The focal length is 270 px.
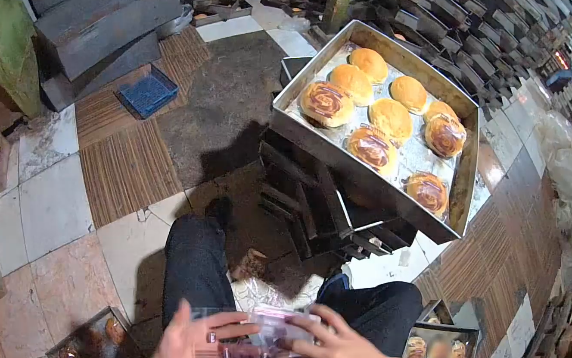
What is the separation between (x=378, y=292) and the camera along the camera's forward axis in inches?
20.52

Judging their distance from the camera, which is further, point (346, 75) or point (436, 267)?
point (436, 267)

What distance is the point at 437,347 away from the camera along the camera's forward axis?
64.8 centimetres

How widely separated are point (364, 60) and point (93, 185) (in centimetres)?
105.6

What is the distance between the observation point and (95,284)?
71.9cm

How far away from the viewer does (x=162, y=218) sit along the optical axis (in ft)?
2.87

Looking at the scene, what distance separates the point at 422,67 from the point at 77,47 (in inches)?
47.15

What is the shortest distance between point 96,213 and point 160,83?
2.219 feet

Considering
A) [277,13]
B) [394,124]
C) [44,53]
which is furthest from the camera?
[277,13]

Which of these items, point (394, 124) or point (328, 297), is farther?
point (328, 297)

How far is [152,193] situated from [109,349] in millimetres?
625

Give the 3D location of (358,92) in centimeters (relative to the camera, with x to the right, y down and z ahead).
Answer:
(15.5, -18.1, 52.0)

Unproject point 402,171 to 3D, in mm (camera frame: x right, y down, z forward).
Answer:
(229, -16, 486)

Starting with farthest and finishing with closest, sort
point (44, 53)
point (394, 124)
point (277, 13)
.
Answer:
1. point (277, 13)
2. point (44, 53)
3. point (394, 124)

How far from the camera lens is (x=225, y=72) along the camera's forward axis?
1.22 meters

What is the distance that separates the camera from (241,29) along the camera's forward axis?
259.0 centimetres

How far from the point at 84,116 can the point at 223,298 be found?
3.690 feet

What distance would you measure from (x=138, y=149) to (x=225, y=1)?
1.00 meters

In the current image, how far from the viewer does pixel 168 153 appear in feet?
3.26

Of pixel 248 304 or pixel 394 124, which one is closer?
pixel 394 124

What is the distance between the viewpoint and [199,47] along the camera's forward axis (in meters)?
1.27

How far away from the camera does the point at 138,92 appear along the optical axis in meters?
1.06

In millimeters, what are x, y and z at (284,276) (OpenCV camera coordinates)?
(-1, 344, 896)
